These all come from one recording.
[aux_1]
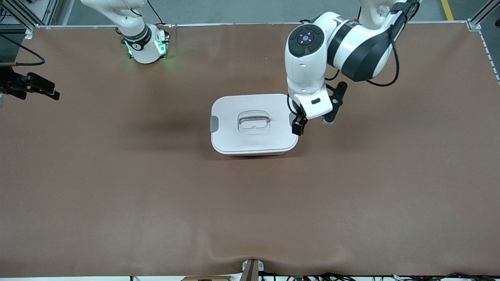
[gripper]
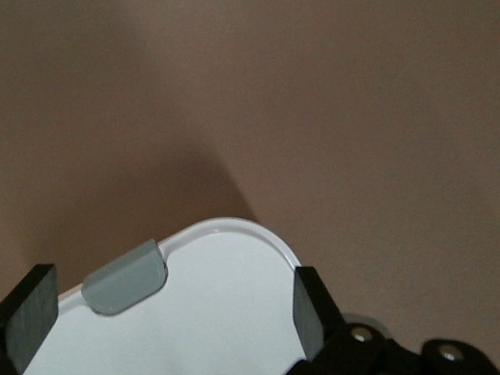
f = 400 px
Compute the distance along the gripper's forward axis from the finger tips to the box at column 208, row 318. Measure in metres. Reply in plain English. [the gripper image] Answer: The box at column 208, row 318: 0.125m.
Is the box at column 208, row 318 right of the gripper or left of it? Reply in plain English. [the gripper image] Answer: It's right for the box at column 208, row 318.
